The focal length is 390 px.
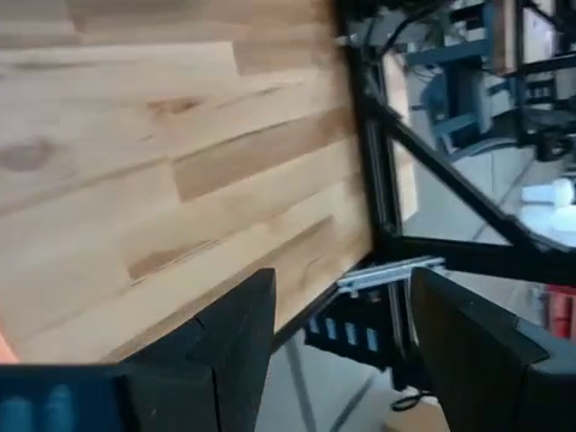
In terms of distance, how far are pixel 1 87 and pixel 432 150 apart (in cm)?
45.0

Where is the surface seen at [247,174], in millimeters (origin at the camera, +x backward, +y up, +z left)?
(-406, 43, 41)

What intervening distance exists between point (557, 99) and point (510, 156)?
276.9 centimetres

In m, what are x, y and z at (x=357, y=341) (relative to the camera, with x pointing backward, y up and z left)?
(-0.699, -0.229, -0.126)

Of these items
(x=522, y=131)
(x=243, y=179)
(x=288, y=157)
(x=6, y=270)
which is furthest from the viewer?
(x=522, y=131)

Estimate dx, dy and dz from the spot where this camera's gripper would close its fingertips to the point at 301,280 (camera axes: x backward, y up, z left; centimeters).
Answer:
(-37.3, -6.0, -0.1)

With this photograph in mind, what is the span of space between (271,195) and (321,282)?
149 millimetres

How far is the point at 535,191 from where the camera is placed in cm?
461.0

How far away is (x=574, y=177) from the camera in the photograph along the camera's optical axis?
15.883 ft

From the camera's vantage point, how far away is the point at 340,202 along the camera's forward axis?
537 millimetres

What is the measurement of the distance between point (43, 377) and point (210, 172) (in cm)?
34.4

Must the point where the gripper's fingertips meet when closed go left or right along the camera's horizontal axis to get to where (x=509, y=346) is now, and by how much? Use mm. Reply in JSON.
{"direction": "right", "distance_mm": 20}

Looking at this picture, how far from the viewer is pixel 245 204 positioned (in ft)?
1.33

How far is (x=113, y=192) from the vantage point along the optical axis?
0.999 feet

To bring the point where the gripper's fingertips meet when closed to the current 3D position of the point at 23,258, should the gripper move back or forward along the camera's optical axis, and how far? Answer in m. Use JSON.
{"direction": "forward", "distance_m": 0.154}

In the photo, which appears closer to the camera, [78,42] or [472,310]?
[472,310]

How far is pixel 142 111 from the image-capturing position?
319 mm

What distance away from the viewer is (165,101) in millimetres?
334

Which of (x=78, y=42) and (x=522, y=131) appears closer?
(x=78, y=42)

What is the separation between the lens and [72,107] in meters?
0.28

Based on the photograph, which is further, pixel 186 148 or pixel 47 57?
pixel 186 148

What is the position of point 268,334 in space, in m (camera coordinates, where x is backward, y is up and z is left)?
(-0.094, -0.028, 0.005)

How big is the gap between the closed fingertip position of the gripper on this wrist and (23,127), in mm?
252

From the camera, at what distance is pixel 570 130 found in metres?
1.28

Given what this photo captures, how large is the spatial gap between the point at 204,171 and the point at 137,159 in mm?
65

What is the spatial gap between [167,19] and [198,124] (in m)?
0.09

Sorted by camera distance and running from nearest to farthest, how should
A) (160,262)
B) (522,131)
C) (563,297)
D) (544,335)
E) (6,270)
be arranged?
(544,335)
(6,270)
(160,262)
(522,131)
(563,297)
